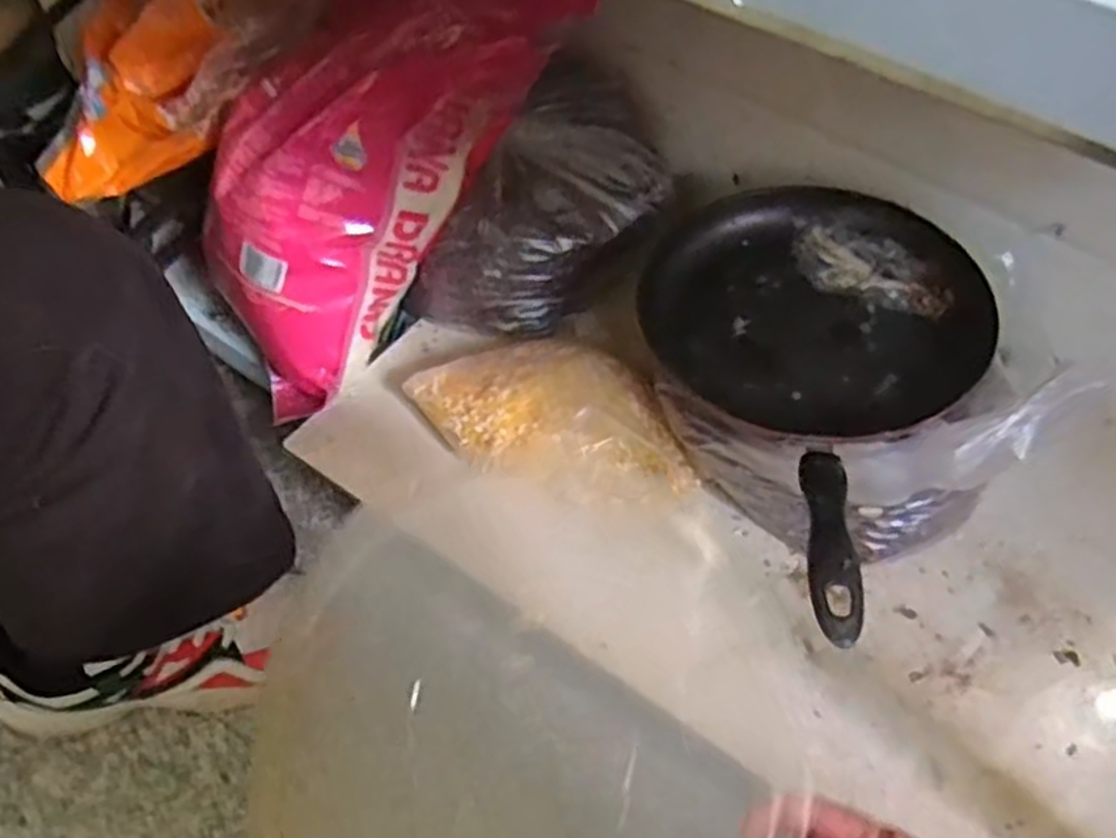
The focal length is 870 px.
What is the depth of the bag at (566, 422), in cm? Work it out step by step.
Endpoints: (401, 384), (696, 478)
Real span ≈ 24.0 cm
Apparent span = √((696 − 401)² + (478 − 384)²) = 310 px
Depth = focal length × real span ÷ apparent span = 870 × 24.0 ÷ 310 = 67.4 cm
